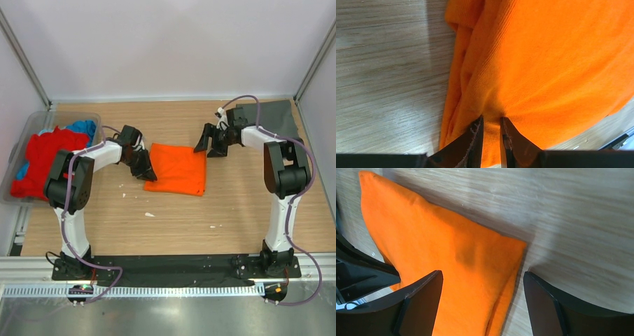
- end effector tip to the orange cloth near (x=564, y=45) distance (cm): 7.2
